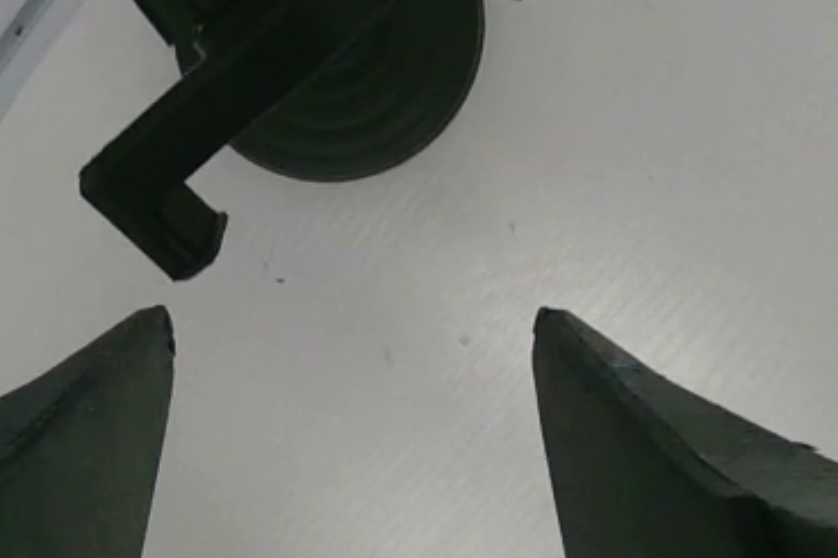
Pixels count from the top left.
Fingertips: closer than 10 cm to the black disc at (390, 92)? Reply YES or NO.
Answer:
NO
